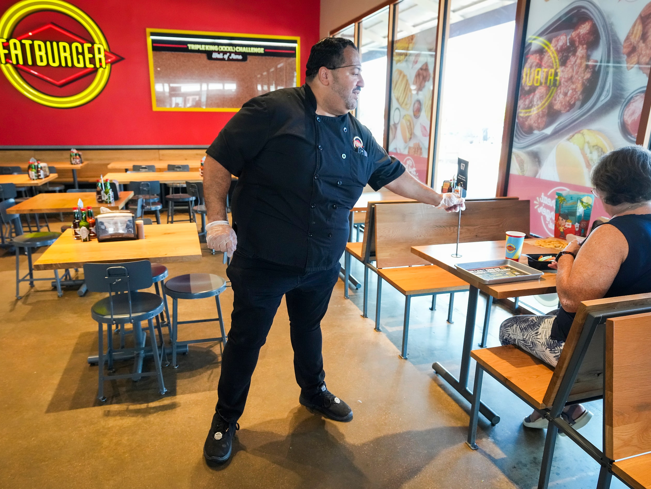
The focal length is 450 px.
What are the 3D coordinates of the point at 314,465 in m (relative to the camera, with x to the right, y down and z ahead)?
(-0.05, 1.01, 2.06)

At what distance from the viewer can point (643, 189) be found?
65.5 inches

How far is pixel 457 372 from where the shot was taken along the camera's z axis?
2852 mm

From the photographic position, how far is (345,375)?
281cm

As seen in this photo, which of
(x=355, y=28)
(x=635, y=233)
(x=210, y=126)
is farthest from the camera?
(x=210, y=126)

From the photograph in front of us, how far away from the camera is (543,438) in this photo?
7.36 ft

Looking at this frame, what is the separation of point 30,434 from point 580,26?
4.08m

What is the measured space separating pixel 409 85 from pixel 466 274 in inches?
153

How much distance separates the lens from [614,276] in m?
1.63

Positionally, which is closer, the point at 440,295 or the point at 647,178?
the point at 647,178

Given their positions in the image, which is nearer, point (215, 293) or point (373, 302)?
point (215, 293)

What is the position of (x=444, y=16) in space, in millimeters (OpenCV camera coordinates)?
(1194, -2285, 4484)

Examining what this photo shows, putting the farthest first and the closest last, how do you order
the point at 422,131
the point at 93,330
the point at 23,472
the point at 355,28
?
the point at 355,28 > the point at 422,131 > the point at 93,330 > the point at 23,472

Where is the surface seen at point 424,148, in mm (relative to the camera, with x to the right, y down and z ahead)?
(1131, -1088, 5088)

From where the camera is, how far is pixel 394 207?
324cm

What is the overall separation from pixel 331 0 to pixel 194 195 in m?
4.43

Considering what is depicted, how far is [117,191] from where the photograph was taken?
176 inches

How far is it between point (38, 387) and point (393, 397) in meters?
2.09

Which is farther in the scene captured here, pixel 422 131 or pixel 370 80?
pixel 370 80

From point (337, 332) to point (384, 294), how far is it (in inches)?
39.2

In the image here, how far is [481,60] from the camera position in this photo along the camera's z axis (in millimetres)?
4233

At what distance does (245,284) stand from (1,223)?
4.88 m

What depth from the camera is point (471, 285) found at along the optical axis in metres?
2.32
